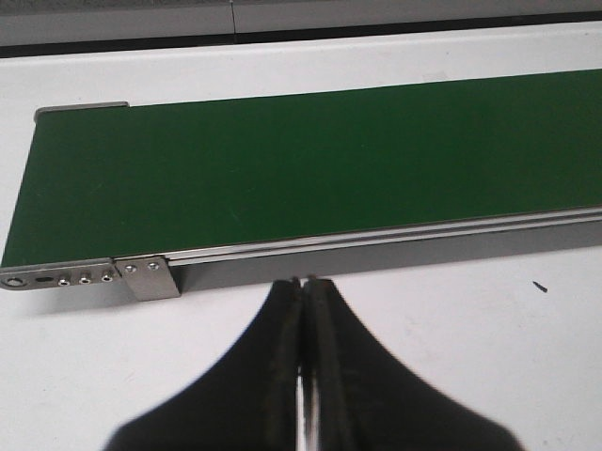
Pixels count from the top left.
Estimate the camera's range to pixel <93, 121>. (Unit: millimeters) No need to be exact. Tell me briefly.
About 392 mm from the camera.

Please compare pixel <3, 130> and pixel <216, 35> and say which is nearer to the camera. Answer in a sentence.
Pixel <3, 130> is nearer the lens.

Distance of pixel <181, 71> from the lens? (Unit: millimeters) No need to be exact. Tell me briefly.
Maybe 532 mm.

Tell me how far into the scene pixel <402, 129> sits, measured from the camera. (Unit: millimeters) No need to be exact. Answer in a sentence.
It's 394 mm away.

